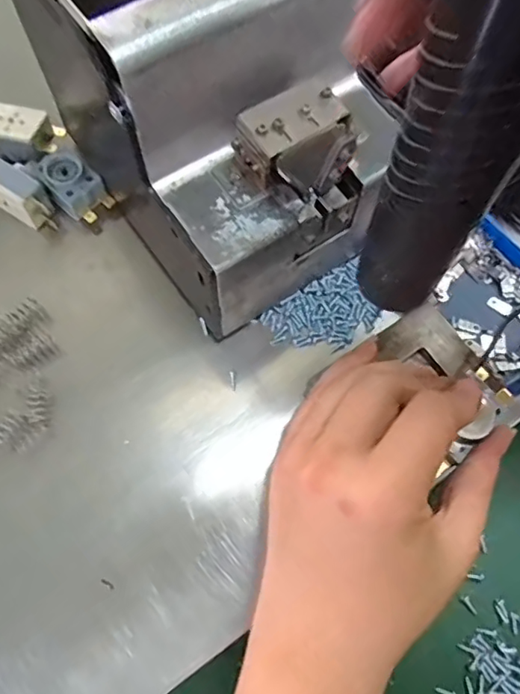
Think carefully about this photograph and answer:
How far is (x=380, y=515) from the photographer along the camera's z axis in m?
0.20

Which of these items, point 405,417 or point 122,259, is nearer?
point 405,417

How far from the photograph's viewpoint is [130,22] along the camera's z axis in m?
0.20

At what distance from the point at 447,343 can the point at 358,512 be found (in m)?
0.12

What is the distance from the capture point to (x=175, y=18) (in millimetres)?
202

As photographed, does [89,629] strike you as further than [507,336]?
No

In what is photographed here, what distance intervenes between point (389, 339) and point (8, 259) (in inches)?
8.97

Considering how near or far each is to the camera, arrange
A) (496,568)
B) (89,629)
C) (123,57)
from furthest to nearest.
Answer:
(496,568), (89,629), (123,57)

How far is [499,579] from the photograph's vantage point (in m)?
0.29

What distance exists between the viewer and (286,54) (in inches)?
9.37

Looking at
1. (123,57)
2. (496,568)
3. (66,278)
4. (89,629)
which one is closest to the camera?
(123,57)

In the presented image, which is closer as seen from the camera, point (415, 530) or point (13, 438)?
point (415, 530)

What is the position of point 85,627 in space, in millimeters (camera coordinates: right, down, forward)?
(-81, 131, 258)

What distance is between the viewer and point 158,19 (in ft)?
0.66

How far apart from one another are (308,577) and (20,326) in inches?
7.98

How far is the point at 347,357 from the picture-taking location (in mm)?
268

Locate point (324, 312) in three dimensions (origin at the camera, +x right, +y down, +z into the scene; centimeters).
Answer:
(3.7, -2.0, 31.4)

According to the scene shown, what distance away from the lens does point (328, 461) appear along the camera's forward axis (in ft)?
0.68

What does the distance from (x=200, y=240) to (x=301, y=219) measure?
0.05 meters

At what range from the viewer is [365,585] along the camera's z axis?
8.01 inches

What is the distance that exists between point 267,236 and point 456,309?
134 millimetres

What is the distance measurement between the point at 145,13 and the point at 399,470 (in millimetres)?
191

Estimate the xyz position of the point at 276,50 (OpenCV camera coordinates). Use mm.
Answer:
(7, -127, 237)
